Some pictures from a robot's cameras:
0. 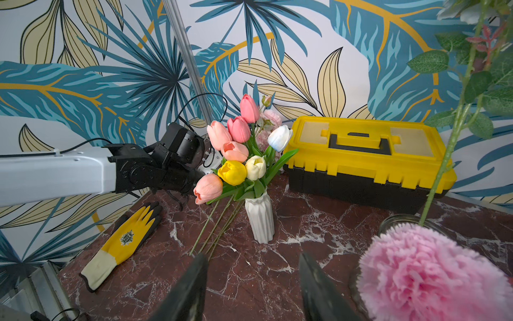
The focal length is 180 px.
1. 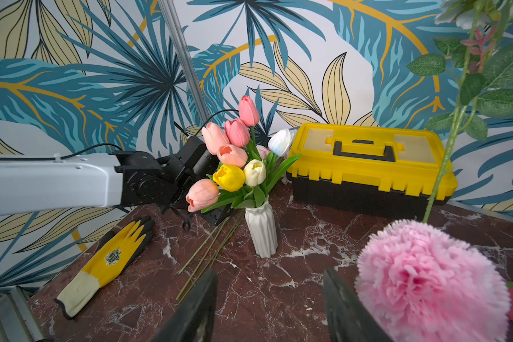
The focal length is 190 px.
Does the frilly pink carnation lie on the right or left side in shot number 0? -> right
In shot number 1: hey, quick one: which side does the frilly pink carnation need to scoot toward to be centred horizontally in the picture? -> left
